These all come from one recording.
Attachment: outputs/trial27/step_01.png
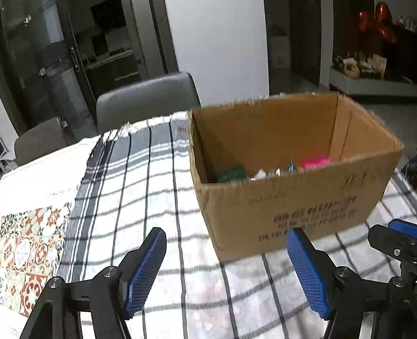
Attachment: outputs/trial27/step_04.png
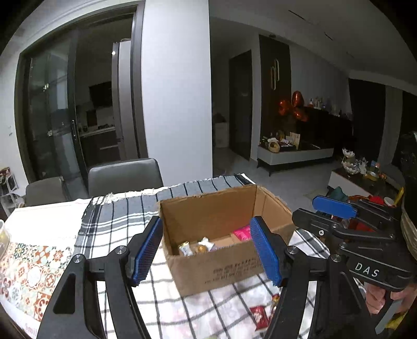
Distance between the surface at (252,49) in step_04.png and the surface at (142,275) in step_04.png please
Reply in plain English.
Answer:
Going straight from the surface at (252,49) in step_04.png to the surface at (142,275) in step_04.png covers 118.9 inches.
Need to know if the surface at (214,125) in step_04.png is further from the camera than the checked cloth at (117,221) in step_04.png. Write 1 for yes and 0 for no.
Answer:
1
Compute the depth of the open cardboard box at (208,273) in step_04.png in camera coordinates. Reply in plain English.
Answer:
Looking through the camera, the open cardboard box at (208,273) in step_04.png is about 8.9 inches away.
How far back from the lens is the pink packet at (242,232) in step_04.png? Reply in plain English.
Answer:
The pink packet at (242,232) in step_04.png appears at a camera distance of 15.0 inches.
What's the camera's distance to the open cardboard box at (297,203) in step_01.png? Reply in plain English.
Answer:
From the look of it, the open cardboard box at (297,203) in step_01.png is 7.1 inches from the camera.
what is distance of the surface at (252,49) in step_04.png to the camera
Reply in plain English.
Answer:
The z-distance from the camera to the surface at (252,49) in step_04.png is 77.7 inches.
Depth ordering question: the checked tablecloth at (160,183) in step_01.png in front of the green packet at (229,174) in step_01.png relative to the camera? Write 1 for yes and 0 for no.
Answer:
0
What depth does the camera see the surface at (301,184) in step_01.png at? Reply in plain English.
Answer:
The camera is separated from the surface at (301,184) in step_01.png by 6.4 inches.
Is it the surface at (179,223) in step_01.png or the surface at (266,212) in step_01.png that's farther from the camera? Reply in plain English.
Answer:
Comparing the surface at (266,212) in step_01.png and the surface at (179,223) in step_01.png, the more distant object is the surface at (179,223) in step_01.png.
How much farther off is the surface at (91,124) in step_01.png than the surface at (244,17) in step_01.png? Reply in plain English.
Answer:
The depth offset of the surface at (91,124) in step_01.png relative to the surface at (244,17) in step_01.png is 18.7 inches.
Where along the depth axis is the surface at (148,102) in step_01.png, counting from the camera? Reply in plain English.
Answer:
In camera coordinates, the surface at (148,102) in step_01.png has a depth of 25.3 inches.
